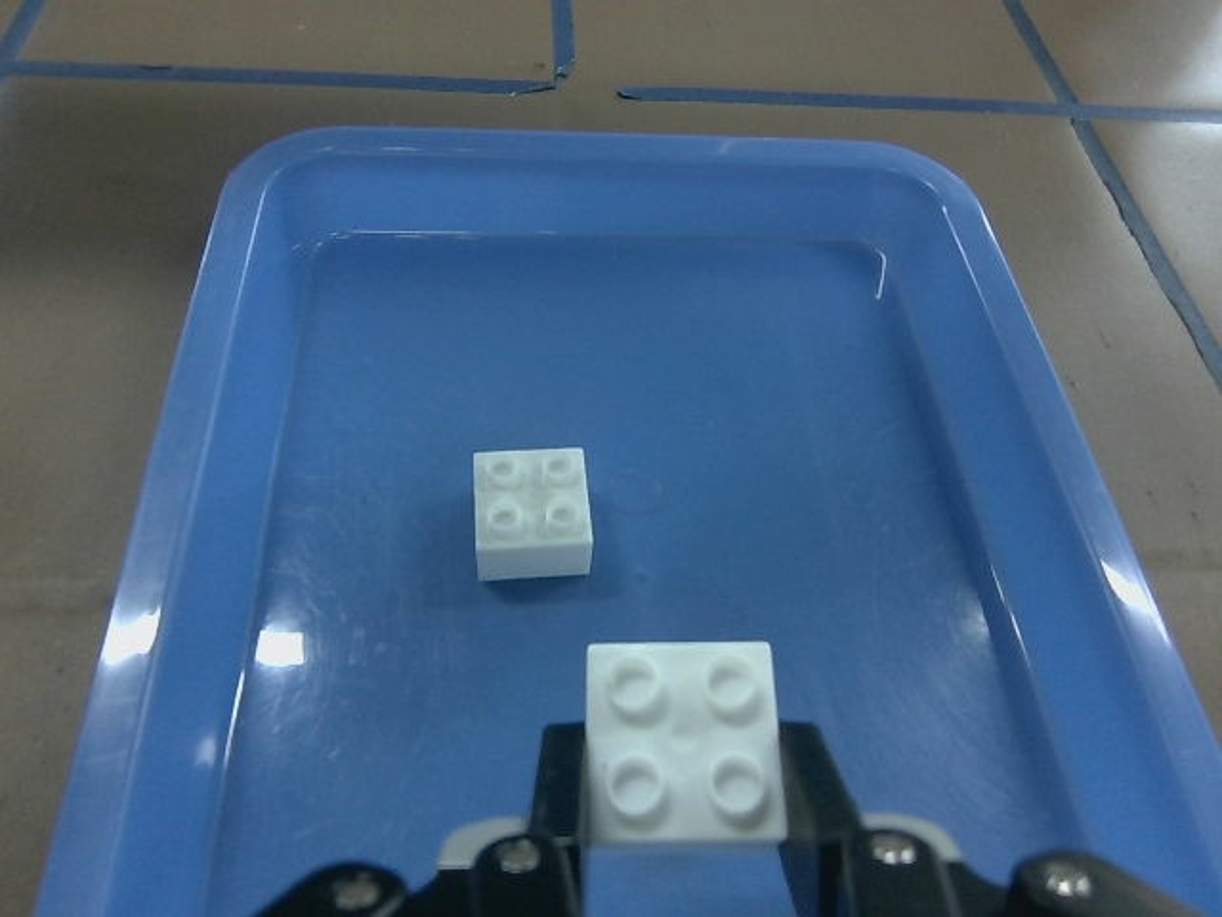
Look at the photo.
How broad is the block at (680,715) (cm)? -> 3 centimetres
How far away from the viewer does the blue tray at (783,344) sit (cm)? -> 32 centimetres
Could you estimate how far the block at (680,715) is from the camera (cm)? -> 15 centimetres
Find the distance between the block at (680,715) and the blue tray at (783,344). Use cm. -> 20 centimetres
